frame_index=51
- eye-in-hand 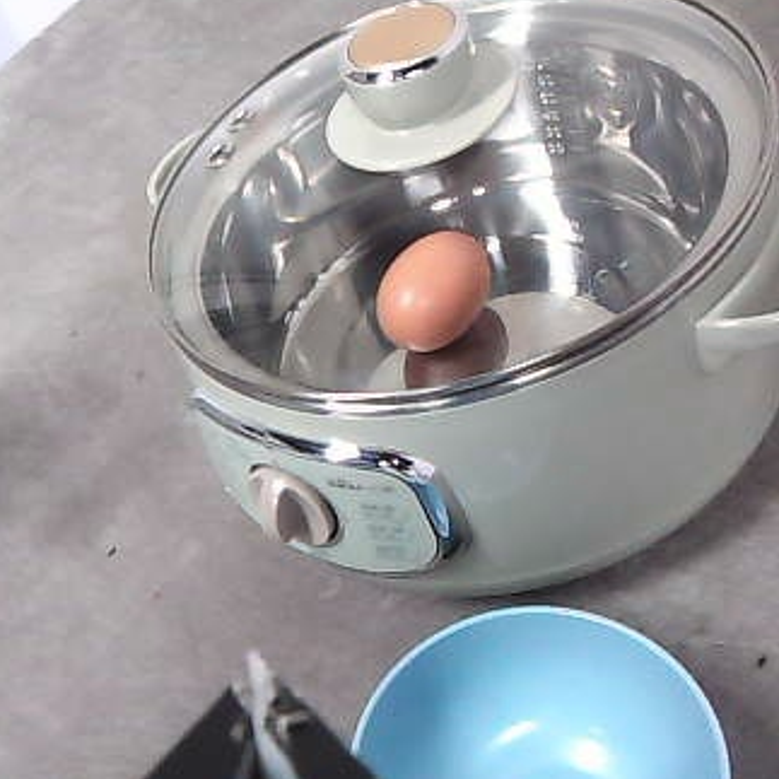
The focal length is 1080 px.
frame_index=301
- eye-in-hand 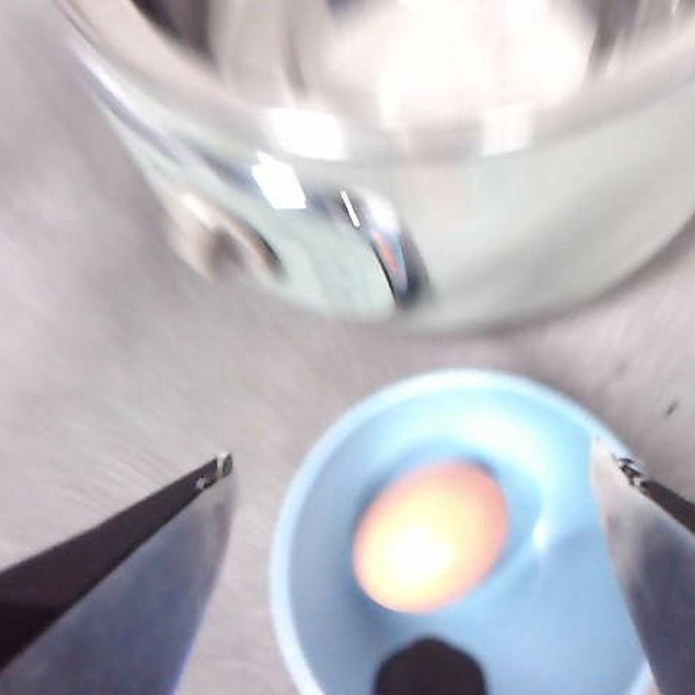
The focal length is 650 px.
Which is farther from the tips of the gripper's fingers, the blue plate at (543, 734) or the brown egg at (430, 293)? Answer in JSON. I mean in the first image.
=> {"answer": "brown egg"}
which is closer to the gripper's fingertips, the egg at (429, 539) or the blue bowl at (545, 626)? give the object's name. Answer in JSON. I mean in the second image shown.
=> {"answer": "egg"}
